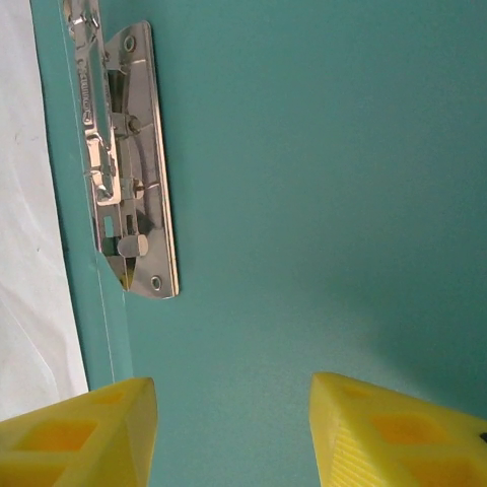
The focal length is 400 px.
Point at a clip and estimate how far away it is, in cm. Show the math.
Position in the image: (131, 172)
Endpoints: (109, 40), (145, 296)
Span in pixels = sqrt((145 - 109)^2 + (296 - 40)^2) = 259 px
True span: about 9.9 cm
Distance = focal length * true span / span in pixels = 400 * 9.9 / 259 = 15.3 cm
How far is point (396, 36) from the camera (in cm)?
9.2
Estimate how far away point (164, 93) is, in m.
0.138
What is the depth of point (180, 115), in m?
0.135
